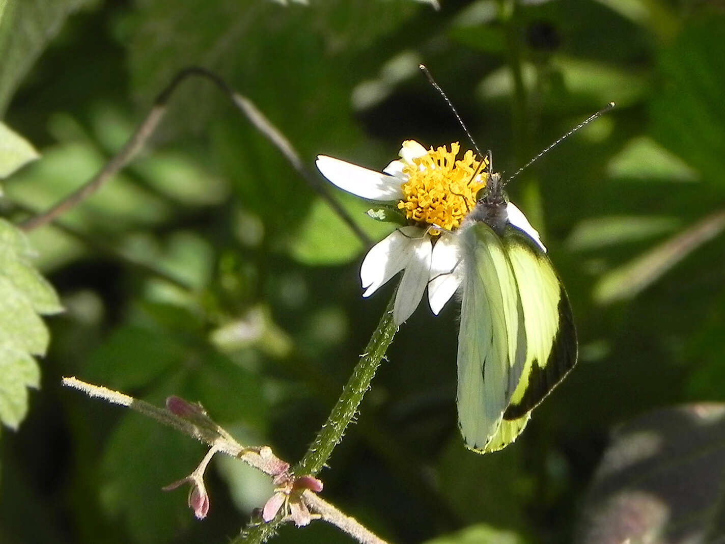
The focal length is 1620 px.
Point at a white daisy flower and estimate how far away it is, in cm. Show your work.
Pixel: (425, 215)
Edges: (414, 141), (435, 314)
Apparent size = √((435 − 414)² + (314 − 141)²) = 174 px
True size ≈ 1.7 cm
Distance = focal length × true size / apparent size = 1620 × 1.7 / 174 = 15.8 cm
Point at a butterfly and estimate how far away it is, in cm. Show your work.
Pixel: (506, 324)
Edges: (496, 173), (506, 444)
Apparent size = √((506 − 496)² + (444 − 173)²) = 271 px
True size ≈ 2.6 cm
Distance = focal length × true size / apparent size = 1620 × 2.6 / 271 = 15.5 cm
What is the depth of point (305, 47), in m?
0.21
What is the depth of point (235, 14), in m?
0.22
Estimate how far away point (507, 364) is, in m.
0.15
